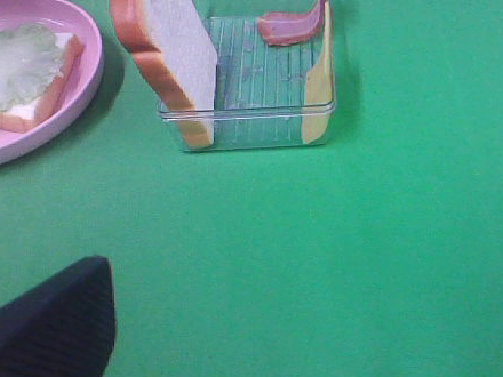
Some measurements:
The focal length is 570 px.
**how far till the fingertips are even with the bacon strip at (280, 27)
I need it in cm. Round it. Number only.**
45

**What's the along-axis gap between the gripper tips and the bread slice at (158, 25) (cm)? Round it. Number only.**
30

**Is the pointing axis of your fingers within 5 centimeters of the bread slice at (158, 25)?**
No.

